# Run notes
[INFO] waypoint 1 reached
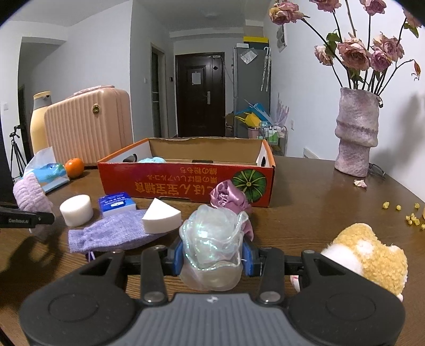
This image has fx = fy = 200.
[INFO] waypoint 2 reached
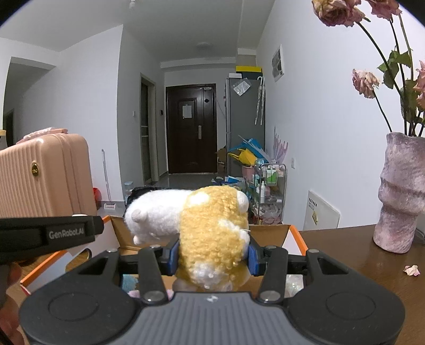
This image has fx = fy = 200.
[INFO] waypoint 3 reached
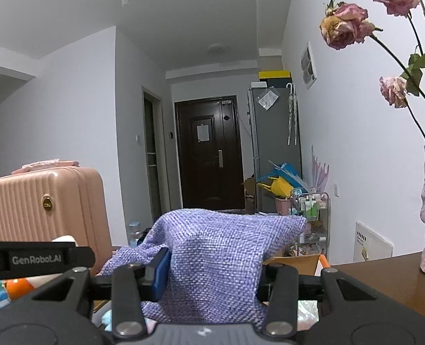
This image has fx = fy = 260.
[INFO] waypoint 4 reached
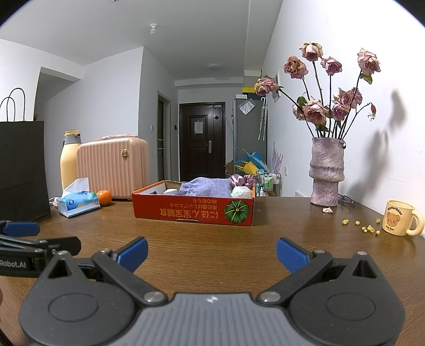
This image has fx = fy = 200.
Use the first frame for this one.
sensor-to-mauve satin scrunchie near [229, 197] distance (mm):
240
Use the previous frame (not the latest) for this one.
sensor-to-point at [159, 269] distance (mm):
98
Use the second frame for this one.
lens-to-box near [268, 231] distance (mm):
299
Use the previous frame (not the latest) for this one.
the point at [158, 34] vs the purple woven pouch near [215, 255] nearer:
purple woven pouch near [215, 255]
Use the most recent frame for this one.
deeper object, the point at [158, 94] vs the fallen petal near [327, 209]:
point at [158, 94]
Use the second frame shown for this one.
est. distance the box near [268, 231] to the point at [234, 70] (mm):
4600
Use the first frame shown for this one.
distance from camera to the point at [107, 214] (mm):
248
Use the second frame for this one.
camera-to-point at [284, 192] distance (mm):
1845
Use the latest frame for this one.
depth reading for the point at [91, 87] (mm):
2625
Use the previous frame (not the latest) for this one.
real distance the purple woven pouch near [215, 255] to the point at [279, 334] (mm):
59
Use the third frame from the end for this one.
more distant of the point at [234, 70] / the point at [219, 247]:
point at [234, 70]
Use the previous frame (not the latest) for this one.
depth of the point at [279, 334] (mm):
51
